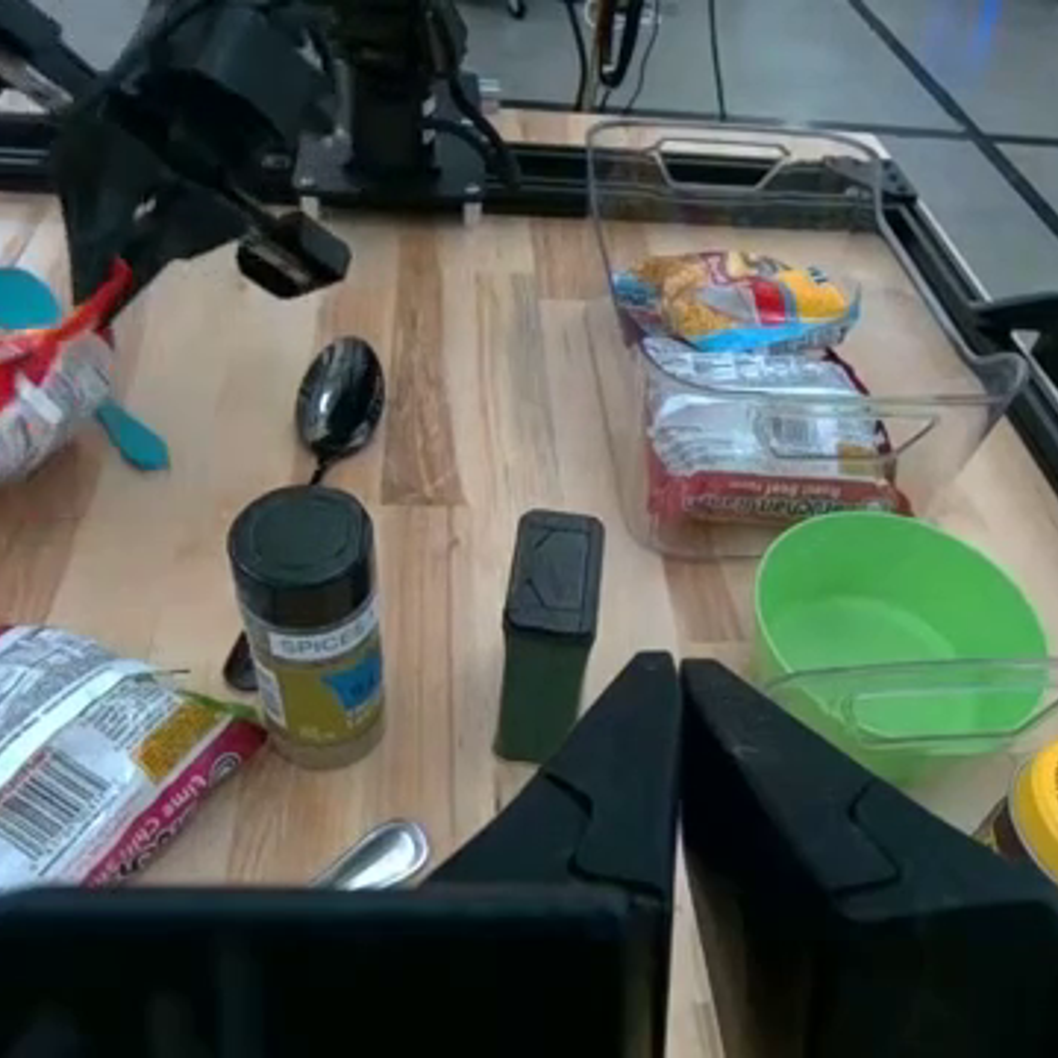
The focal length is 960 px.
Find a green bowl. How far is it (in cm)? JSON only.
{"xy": [880, 592], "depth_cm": 43.7}
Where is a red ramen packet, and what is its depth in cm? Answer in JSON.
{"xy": [7, 392], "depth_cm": 38.4}
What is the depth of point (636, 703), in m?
0.089
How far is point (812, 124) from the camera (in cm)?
316.6
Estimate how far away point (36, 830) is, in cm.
28.9
